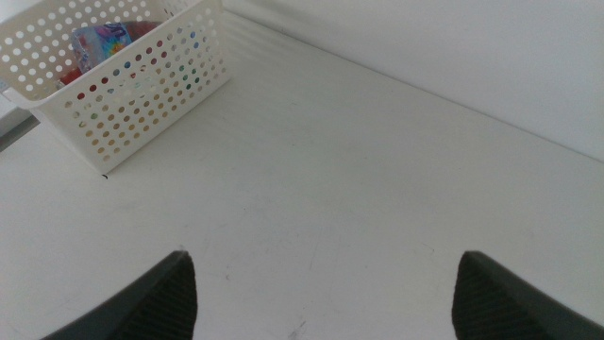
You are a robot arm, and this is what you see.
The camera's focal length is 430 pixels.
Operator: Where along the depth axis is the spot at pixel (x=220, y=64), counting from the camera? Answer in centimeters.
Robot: Around 60.4 centimeters
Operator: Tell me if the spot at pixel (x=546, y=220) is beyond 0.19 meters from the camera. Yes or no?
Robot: Yes
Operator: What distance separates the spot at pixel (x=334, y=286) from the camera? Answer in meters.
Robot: Around 0.439 meters
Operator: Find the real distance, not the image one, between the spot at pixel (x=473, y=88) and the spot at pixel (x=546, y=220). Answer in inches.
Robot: Around 7.3 inches
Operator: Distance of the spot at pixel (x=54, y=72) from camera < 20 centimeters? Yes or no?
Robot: No
